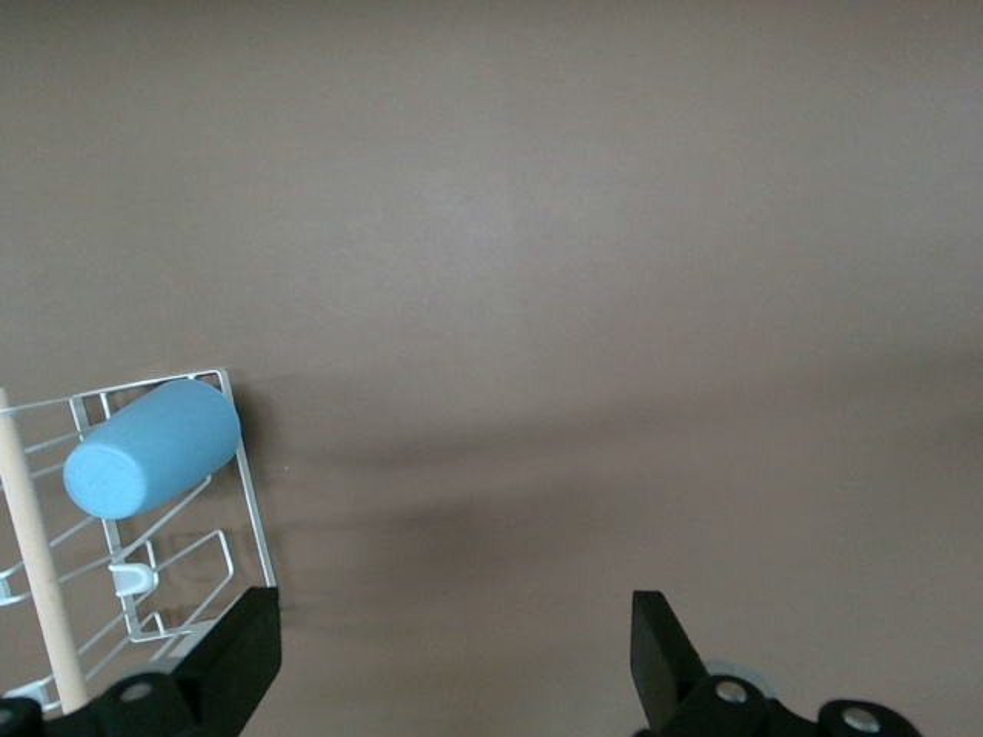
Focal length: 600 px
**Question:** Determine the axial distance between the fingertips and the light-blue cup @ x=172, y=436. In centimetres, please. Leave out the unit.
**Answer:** 23.5

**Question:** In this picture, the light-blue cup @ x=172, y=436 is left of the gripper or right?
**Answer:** left

